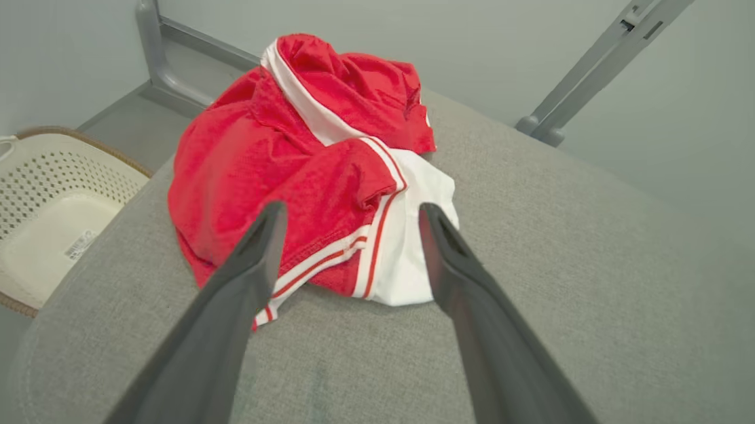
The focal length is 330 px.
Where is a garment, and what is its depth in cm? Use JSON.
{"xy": [309, 163], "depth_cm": 23.3}
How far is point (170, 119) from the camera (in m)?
0.769
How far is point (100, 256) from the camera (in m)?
0.258
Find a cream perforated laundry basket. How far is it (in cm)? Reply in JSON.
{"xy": [11, 205], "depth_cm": 53.5}
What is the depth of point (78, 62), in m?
0.541
